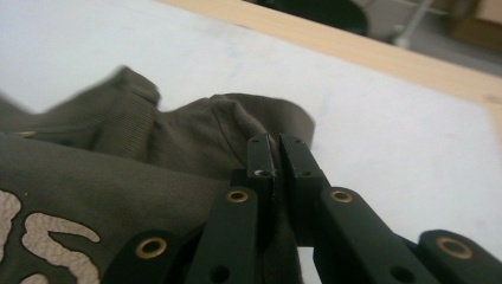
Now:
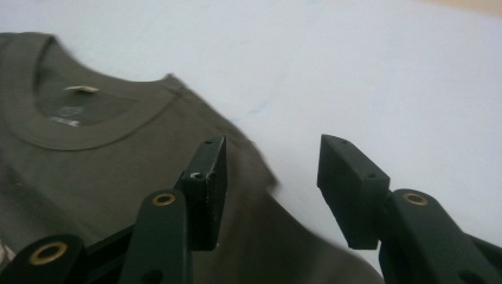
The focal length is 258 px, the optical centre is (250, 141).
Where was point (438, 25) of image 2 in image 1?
[354, 95]
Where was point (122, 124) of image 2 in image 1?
out of view
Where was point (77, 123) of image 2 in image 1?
out of view
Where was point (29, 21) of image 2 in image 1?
out of view
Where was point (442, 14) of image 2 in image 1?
[357, 83]
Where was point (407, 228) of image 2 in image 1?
on the gripper
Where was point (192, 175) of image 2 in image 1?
on the gripper
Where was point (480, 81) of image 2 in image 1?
[396, 164]
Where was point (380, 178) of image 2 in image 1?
on the gripper
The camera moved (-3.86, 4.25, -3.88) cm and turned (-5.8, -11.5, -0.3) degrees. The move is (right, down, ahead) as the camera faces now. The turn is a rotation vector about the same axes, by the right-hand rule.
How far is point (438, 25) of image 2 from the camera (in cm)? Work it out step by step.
Same point in image 1: (354, 95)
Lens distortion: small
Without the rotation = (354, 95) rotated by (5.8, 11.5, 0.3) degrees = (425, 61)
Shift in y = 61 - 25 = 36 px
Pixels from centre = 61 - 141 = -80 px
Depth = (focal length * move down - pixels from centre * move ahead) / shift = (258 * 4.25 - (-80) * (-3.88)) / 36 = (1096.5 - 310.4) / 36 = 786.1 / 36 = 21.8 cm
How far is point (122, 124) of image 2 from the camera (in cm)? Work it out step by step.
Same point in image 1: out of view, so can't triangulate
Depth ~ 17.7 cm
